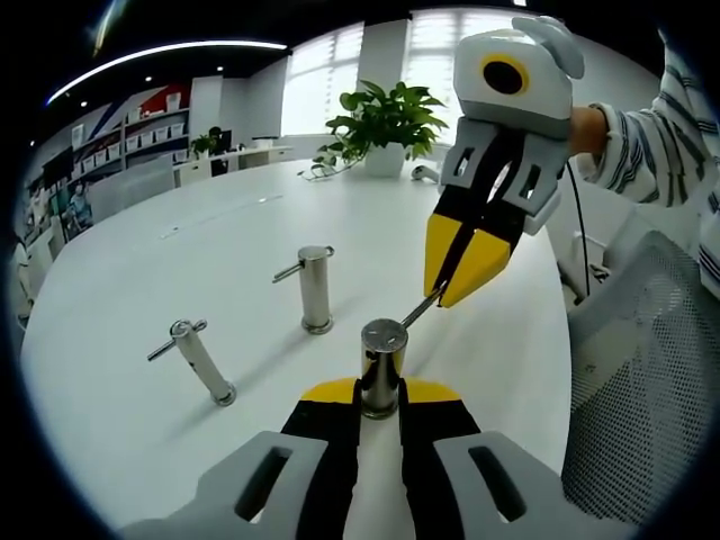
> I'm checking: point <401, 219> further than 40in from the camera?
no
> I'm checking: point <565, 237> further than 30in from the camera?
yes
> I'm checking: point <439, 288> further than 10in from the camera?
no
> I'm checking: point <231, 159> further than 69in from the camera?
yes
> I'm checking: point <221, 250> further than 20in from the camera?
no
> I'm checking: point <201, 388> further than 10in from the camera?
no
